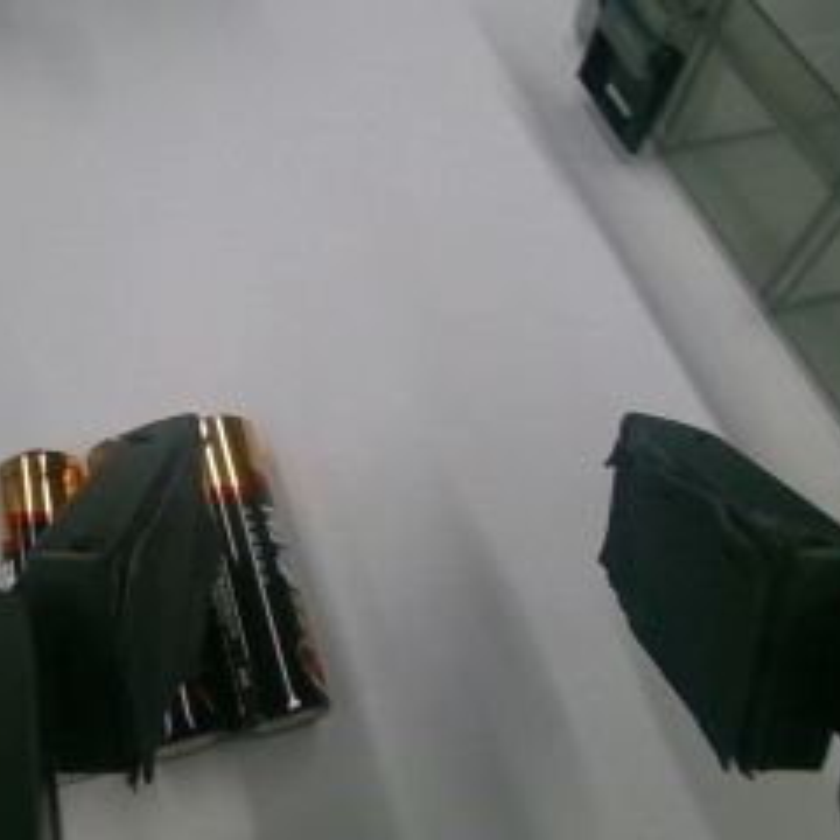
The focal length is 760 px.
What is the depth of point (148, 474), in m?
0.08
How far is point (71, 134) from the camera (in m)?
0.18
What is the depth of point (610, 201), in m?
0.17
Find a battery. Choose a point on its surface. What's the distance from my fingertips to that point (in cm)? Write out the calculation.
Where the fingertips would meet: pixel (401, 464), depth ≈ 11.2 cm
Battery: pixel (257, 596), depth ≈ 11.2 cm
Forward = object depth - fingertip depth = 11.2 - 11.2 = 0.0 cm
Right of the fingertips ≈ -2.1 cm
Down from the fingertips ≈ 1.9 cm
Total distance = √(forward² + right² + down²) = √(0.0² + (-2.1)² + 1.9²) = 2.8 cm
